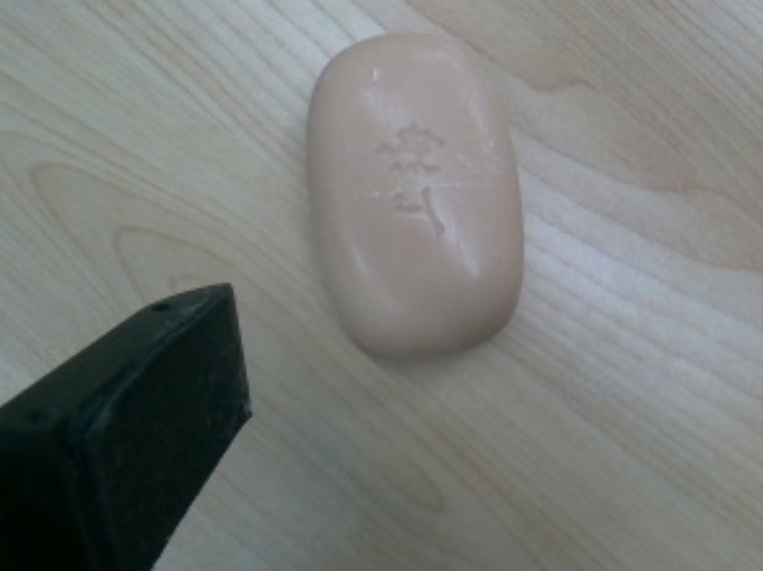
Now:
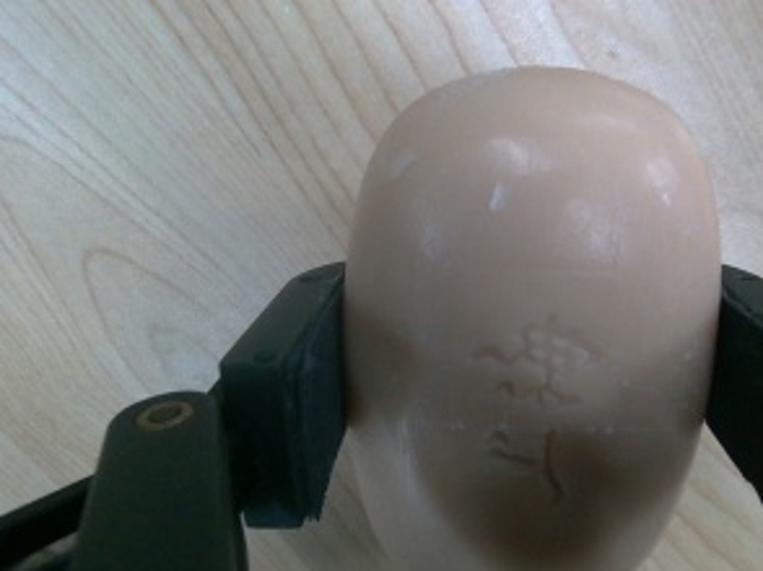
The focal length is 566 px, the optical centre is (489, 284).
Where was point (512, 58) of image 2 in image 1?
[384, 30]
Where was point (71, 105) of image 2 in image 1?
[95, 132]
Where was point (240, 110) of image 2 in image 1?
[212, 106]
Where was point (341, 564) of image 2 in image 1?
[363, 451]
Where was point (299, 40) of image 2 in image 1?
[244, 53]
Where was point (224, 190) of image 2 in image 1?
[210, 162]
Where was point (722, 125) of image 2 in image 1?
[534, 35]
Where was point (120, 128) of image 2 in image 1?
[131, 138]
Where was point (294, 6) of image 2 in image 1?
[236, 34]
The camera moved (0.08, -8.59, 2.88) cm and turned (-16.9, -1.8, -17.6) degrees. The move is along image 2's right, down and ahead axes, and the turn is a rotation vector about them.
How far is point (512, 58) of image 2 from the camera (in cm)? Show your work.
Match in image 1: (384, 30)
Lens distortion: small
With the camera's turn undone = (384, 30) rotated by (16.9, 1.8, 17.6) degrees = (510, -229)
Parallax in y = -229 - 58 = -287 px
Pixels from centre = -229 - 284 = -513 px
Depth = (focal length * move down - pixels from centre * move ahead) / parallax = (566 * (-8.59) - (-513) * 2.88) / (-287) = (-4861.94 - (-1477.44)) / (-287) = -3384.5 / (-287) = 11.8 cm
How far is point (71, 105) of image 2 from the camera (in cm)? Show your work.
Match in image 1: (95, 132)
Lens distortion: small
With the camera's turn undone = (95, 132) rotated by (16.9, 1.8, 17.6) degrees = (157, -196)
Parallax in y = -196 - 105 = -301 px
Pixels from centre = -196 - 284 = -480 px
Depth = (focal length * move down - pixels from centre * move ahead) / parallax = (566 * (-8.59) - (-480) * 2.88) / (-301) = (-4861.94 - (-1382.4)) / (-301) = -3479.54 / (-301) = 11.6 cm
